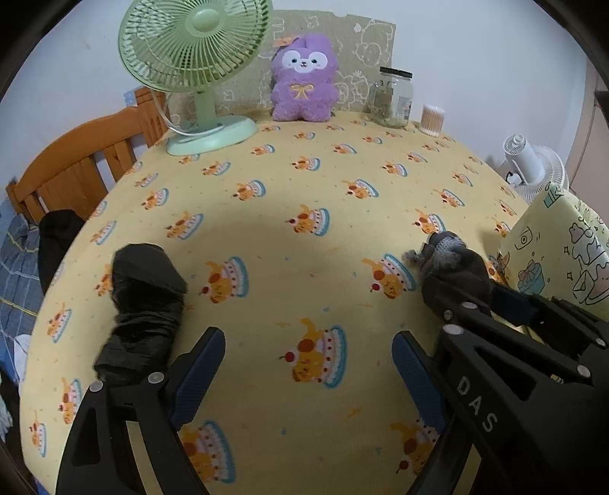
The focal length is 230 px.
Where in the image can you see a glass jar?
(392,99)

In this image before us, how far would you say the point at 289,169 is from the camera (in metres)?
0.267

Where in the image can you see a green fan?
(198, 76)

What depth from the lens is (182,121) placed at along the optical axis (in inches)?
17.95

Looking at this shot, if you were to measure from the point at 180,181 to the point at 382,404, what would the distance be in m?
0.312

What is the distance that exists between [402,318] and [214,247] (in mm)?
151

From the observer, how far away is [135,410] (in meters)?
0.048

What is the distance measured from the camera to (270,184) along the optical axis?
24.3cm

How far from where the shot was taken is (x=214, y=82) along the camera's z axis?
0.237m

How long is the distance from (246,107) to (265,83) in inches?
3.03

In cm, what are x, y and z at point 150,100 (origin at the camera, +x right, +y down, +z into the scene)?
(-37.8, -40.0, 35.9)

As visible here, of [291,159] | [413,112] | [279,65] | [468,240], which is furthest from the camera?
[413,112]

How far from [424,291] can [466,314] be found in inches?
2.10

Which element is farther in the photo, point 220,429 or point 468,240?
point 468,240

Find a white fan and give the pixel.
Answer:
(529, 164)

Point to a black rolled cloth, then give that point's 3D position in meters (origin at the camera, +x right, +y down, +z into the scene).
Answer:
(141, 301), at (-0.098, 0.021, 0.112)

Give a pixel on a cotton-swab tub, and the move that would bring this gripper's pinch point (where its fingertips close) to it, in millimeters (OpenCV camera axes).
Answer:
(432, 120), offset (292, -374, 280)

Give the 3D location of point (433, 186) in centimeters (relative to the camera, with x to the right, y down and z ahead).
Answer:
(16.3, -10.3, 25.9)

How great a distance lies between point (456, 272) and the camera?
11.3 cm

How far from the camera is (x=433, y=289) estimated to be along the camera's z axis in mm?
121

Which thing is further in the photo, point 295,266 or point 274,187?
point 274,187

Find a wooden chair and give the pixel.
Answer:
(76, 171)

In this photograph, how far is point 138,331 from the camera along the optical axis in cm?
10.3
